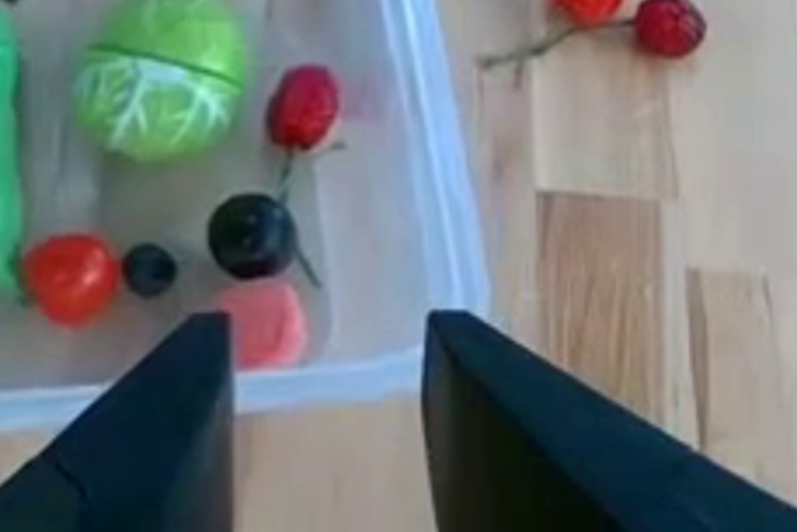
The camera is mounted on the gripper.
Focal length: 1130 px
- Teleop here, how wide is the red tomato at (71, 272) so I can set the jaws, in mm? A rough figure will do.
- 24 millimetres
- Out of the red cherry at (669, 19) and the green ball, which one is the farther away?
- the red cherry
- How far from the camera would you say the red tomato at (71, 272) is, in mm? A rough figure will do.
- 307 millimetres
